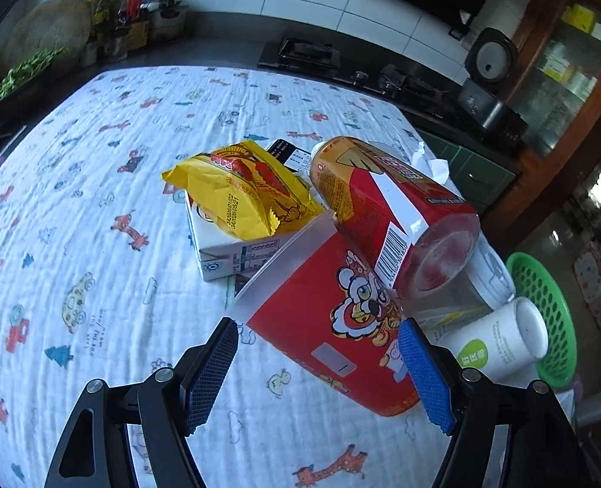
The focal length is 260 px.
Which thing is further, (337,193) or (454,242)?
(337,193)

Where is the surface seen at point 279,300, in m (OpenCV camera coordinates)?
(-0.010, 0.026, 0.120)

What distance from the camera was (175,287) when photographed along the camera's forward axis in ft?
0.587

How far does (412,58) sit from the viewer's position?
93.0 centimetres

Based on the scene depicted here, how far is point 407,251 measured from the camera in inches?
5.01

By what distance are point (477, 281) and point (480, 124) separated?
0.929 metres

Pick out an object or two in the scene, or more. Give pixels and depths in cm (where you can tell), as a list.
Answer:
- red tub (330,319): 12.0 cm
- red bottle (386,208): 14.0 cm
- white carton (223,251): 16.8 cm
- yellow wrapper (240,195): 14.2 cm
- cloth-covered table (82,233)
- green basket (548,319)

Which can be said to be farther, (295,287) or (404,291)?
(404,291)

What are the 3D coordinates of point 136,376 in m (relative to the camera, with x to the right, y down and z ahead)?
(-0.110, 0.085, 0.132)

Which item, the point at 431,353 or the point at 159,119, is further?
the point at 159,119

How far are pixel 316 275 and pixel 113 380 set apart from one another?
153mm

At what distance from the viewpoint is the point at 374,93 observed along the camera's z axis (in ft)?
2.211

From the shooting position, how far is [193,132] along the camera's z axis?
0.302 meters

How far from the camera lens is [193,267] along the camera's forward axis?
0.193 meters

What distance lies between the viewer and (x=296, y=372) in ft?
0.536

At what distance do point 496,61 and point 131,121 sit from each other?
1.336m

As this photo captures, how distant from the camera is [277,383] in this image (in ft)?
0.511

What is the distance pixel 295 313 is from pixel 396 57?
127.5 cm
